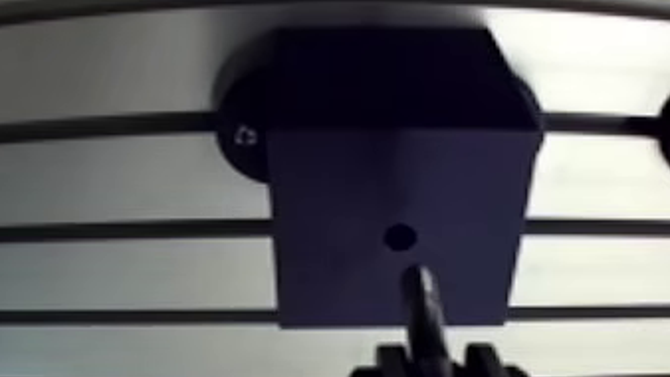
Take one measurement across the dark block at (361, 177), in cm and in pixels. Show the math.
Actual size ≈ 7.3 cm
Opposite edges: (270, 177), (530, 177)
Size in pixels = 530 - 270 = 260 px
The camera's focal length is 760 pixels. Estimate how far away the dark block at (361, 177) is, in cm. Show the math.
Depth = focal length · actual size / size in pixels = 760 · 7.3 / 260 = 21.3 cm
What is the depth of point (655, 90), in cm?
25.8
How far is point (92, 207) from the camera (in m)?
0.302
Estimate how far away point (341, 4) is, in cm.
24.3
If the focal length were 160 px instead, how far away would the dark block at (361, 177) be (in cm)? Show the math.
Depth = focal length · actual size / size in pixels = 160 · 7.3 / 260 = 4.5 cm
